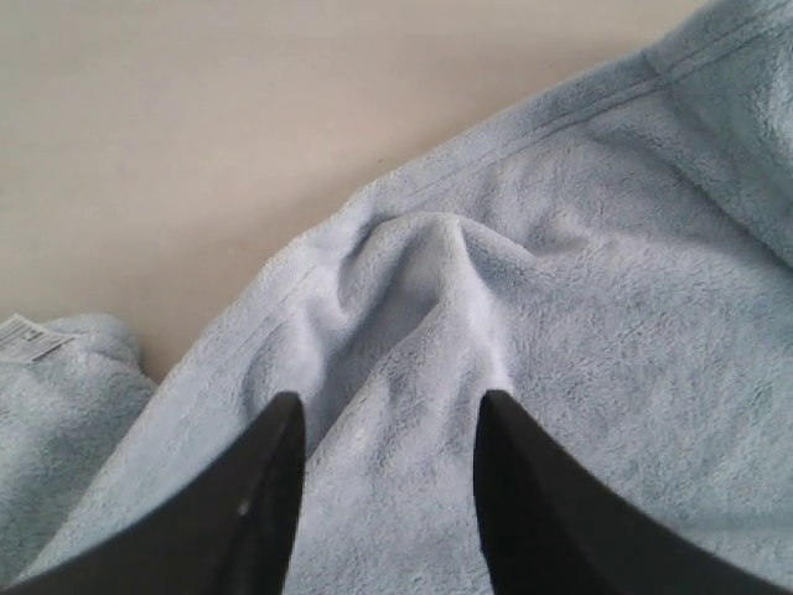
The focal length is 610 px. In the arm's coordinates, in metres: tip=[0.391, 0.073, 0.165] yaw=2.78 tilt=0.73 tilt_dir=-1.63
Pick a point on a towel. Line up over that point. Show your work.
Towel: pixel (585, 257)
Where the gripper would land: (480, 463)
Offset right in the image ≈ 0.053 m
Offset up in the image ≈ 0.094 m
Image right, in the arm's axes = (cos(yaw), sin(yaw)) = (cos(2.78), sin(2.78)) = (-0.935, 0.354)
Image up, in the arm's axes = (-sin(yaw), cos(yaw)) = (-0.354, -0.935)
Move = offset right * image right + offset up * image up = 0.053 * (-0.935, 0.354) + 0.094 * (-0.354, -0.935) = (-0.083, -0.069) m
Goal = tip + move = (0.391, 0.073) + (-0.083, -0.069) = (0.308, 0.004) m
Length of the move = sqrt((-0.083)^2 + (-0.069)^2) = 0.108 m
Lined up to begin with (within 0.02 m)? 0.108 >= 0.02, so no
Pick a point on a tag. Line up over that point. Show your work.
Tag: pixel (26, 341)
Where the gripper would land: (480, 463)
Offset right in the image ≈ -0.218 m
Offset up in the image ≈ 0.056 m
Image right, in the arm's axes = (cos(yaw), sin(yaw)) = (cos(2.78), sin(2.78)) = (-0.935, 0.354)
Image up, in the arm's axes = (-sin(yaw), cos(yaw)) = (-0.354, -0.935)
Move = offset right * image right + offset up * image up = -0.218 * (-0.935, 0.354) + 0.056 * (-0.354, -0.935) = (0.184, -0.130) m
Goal = tip + move = (0.391, 0.073) + (0.184, -0.130) = (0.575, -0.057) m
Length of the move = sqrt(0.184^2 + (-0.130)^2) = 0.225 m
Lined up to begin with (within 0.02 m)? 0.225 >= 0.02, so no
